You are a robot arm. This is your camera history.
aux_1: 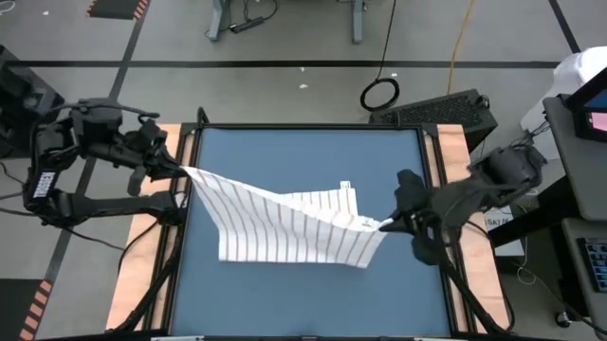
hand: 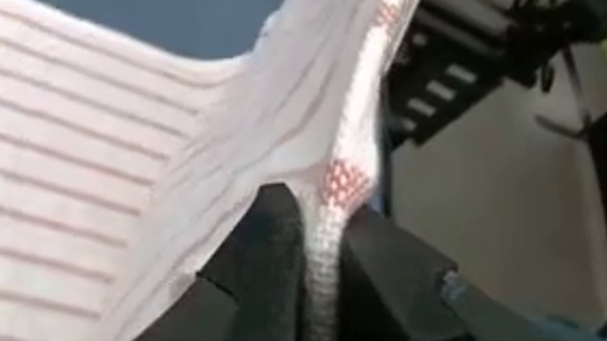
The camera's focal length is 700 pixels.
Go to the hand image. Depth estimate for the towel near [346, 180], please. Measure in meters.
0.09
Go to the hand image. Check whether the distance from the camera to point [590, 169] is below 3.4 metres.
yes
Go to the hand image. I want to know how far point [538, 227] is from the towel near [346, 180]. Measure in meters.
2.33
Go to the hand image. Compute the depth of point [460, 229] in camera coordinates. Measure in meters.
2.08
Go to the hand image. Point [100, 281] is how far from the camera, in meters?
0.55
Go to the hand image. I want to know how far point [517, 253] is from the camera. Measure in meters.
2.16
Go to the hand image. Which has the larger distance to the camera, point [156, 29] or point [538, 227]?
point [538, 227]
